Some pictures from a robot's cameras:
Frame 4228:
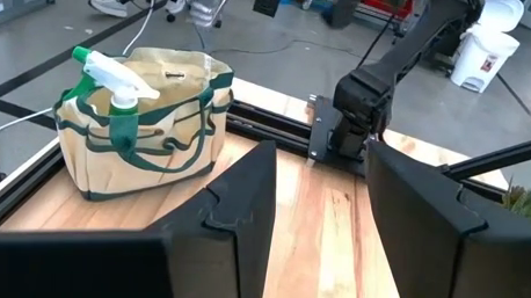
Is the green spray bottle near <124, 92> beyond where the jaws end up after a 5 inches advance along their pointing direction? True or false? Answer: True
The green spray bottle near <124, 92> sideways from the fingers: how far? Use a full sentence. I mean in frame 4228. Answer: The lateral offset of the green spray bottle near <124, 92> from the gripper fingertips is 7.3 inches left.
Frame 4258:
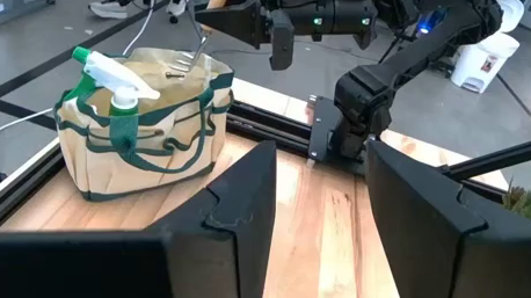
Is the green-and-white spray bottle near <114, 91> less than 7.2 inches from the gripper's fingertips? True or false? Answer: False
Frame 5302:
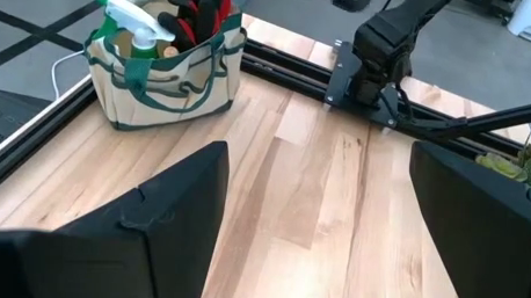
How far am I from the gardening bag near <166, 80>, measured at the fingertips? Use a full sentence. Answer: The separation between the fingertips and the gardening bag near <166, 80> measures 14.2 inches.
